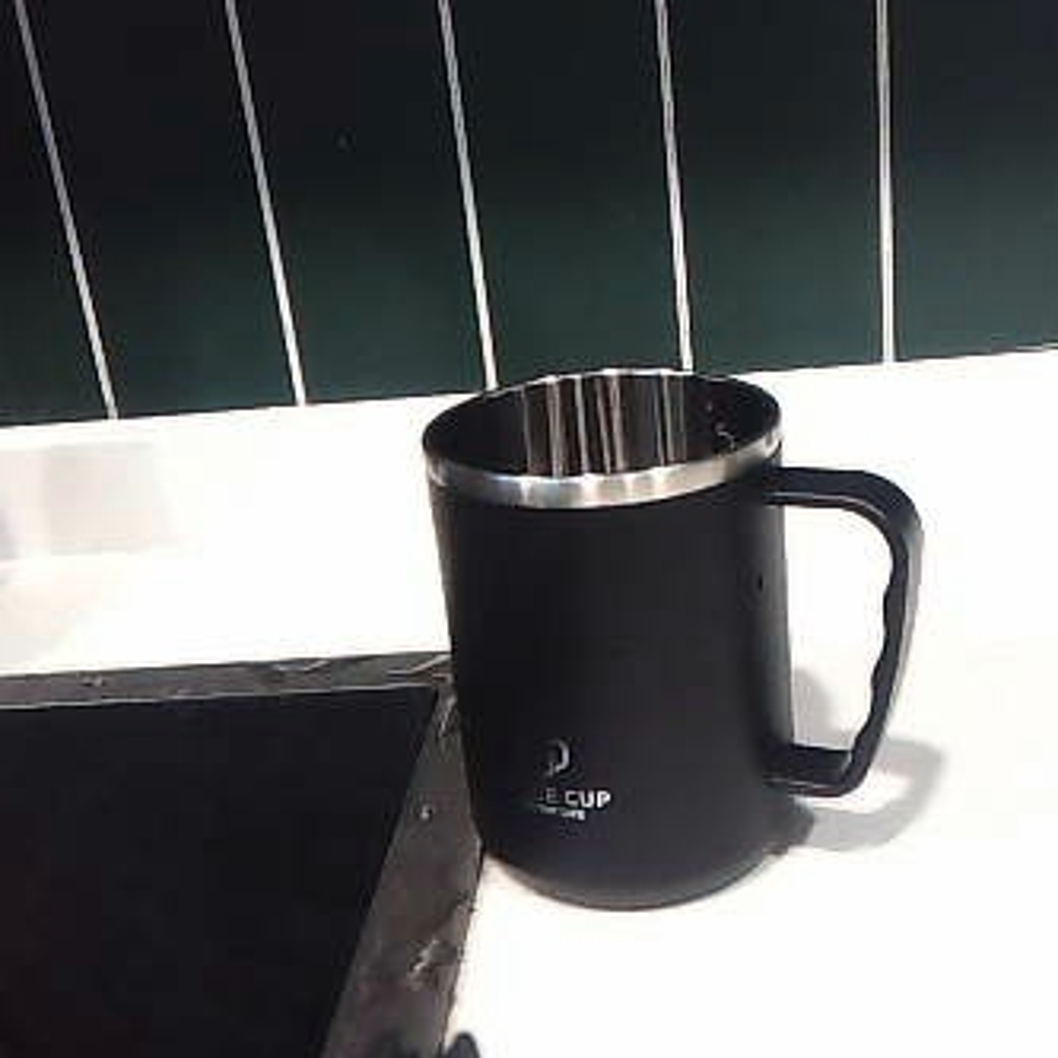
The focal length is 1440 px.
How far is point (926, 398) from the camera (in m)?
0.55
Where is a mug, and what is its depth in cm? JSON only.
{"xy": [627, 640], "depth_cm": 31.9}
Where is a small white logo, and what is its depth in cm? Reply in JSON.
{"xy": [560, 783], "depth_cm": 33.0}
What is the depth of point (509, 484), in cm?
30.5
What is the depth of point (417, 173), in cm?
54.3
